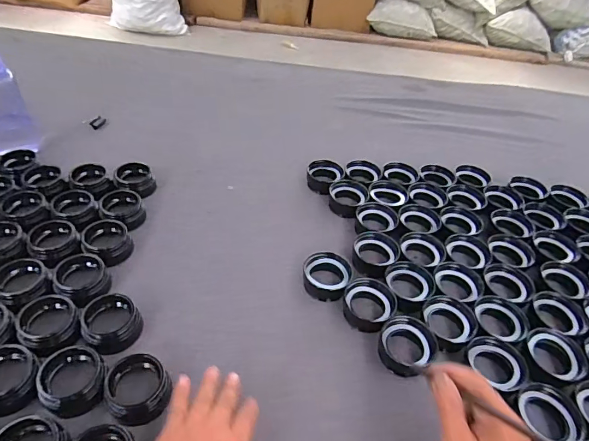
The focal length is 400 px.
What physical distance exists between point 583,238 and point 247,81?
0.76 meters

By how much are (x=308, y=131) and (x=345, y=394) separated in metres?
0.60

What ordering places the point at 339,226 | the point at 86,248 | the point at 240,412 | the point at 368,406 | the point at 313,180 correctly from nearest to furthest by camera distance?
the point at 240,412 → the point at 368,406 → the point at 86,248 → the point at 339,226 → the point at 313,180

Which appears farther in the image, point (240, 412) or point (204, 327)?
point (204, 327)

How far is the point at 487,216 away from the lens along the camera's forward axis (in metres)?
0.71

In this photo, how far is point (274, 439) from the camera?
1.393 ft

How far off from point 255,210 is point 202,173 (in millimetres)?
146

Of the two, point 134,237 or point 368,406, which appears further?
point 134,237

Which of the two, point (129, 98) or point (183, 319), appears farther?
point (129, 98)

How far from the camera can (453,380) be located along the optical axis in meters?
0.36

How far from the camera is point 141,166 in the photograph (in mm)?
697

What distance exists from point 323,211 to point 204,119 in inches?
14.09

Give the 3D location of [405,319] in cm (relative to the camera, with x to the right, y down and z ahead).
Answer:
(13.7, 12.2, 49.9)

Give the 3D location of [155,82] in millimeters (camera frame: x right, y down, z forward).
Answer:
(-333, -333, 963)

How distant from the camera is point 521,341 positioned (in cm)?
51.9

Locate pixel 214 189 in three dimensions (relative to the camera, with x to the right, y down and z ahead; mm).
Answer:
(-142, -55, 714)

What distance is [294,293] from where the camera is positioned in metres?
0.56

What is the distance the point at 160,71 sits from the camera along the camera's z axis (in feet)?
3.26

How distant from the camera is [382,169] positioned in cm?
76.8

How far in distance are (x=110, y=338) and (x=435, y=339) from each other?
0.40m

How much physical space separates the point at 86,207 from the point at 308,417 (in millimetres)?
451

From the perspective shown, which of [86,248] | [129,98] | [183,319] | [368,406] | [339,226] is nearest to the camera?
[368,406]

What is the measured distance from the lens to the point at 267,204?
698mm
